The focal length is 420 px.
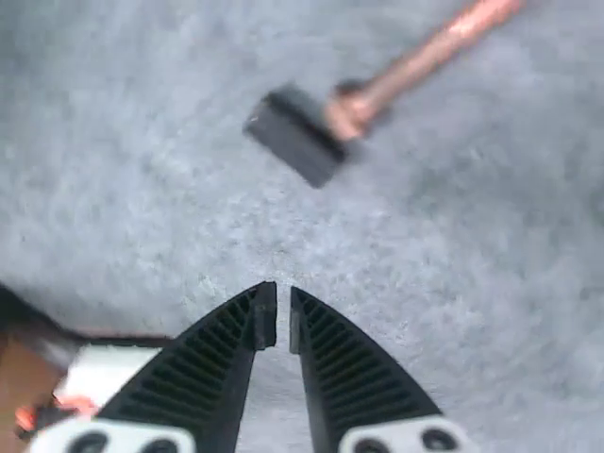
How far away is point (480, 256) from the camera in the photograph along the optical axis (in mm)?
185

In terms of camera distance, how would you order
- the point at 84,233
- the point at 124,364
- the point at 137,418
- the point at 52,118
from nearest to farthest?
1. the point at 137,418
2. the point at 52,118
3. the point at 84,233
4. the point at 124,364

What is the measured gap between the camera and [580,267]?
0.182 metres

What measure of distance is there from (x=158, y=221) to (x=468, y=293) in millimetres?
147

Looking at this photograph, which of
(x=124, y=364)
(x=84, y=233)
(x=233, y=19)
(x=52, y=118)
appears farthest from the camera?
(x=124, y=364)

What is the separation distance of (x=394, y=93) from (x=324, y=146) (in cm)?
3.1

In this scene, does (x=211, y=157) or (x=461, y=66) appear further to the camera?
(x=211, y=157)

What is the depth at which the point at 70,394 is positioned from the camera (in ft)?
0.818

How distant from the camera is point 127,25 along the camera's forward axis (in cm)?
14.6

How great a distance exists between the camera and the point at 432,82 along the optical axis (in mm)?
146

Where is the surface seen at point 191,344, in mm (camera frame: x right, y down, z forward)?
(-29, 28, 103)

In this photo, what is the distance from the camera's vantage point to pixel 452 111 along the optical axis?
151mm

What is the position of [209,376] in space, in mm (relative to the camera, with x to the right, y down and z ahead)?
(-22, 33, 93)

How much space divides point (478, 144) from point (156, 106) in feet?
0.398

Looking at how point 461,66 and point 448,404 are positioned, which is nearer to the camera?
point 461,66

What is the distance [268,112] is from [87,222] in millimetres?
105

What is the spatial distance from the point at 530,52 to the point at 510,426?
0.215 metres

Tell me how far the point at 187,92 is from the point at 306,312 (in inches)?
3.70

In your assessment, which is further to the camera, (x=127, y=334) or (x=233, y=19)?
(x=127, y=334)

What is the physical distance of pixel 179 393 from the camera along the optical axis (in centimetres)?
8.7

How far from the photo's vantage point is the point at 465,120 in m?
0.152

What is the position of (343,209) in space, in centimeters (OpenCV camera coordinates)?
(1.4, -0.8, 18.0)

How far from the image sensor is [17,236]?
0.208 meters
